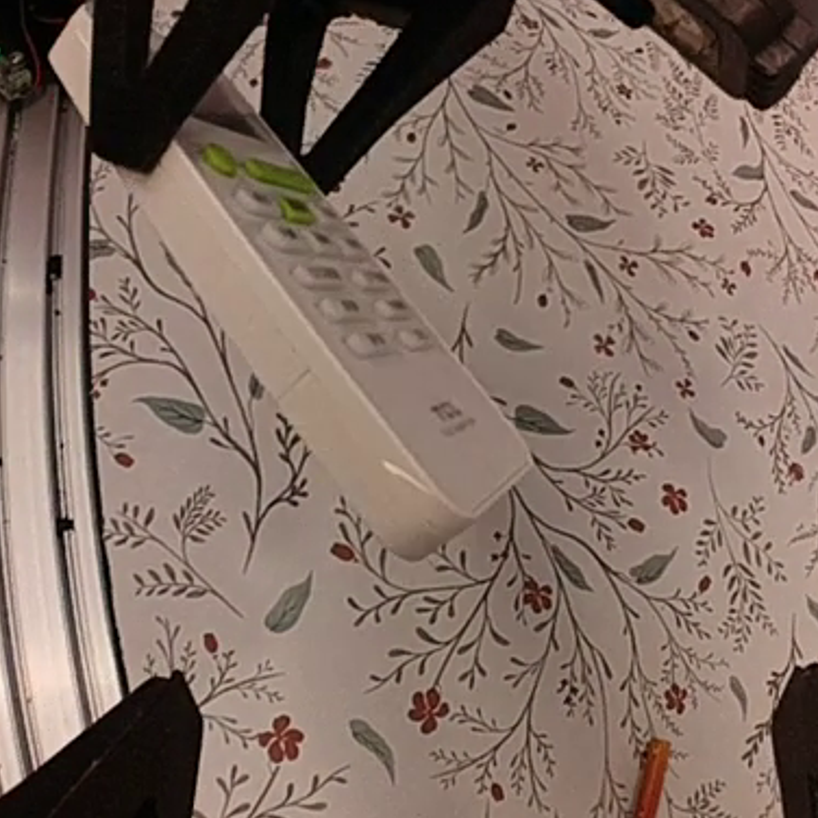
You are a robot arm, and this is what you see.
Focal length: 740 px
In the approach direction, what's the distance between the fingertips and the orange-red battery at pixel x=658, y=751? I need it in inches. No need to be exact.
5 inches.

Where along the depth axis is the floral table cloth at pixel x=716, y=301, counting from the camera? I need it in inches. No need to be exact.
18 inches.

Is the separation between the white remote control at pixel x=407, y=431 and the tool tip below 4 inches? Reply YES or NO.
YES.

sideways and vertical correction to aim the gripper at the orange-red battery at pixel x=658, y=751? I need it in inches. No need to be exact.
Right: 3 inches / down: 8 inches.

Where's the floral table cloth relative to the claw, left or right?
Right.

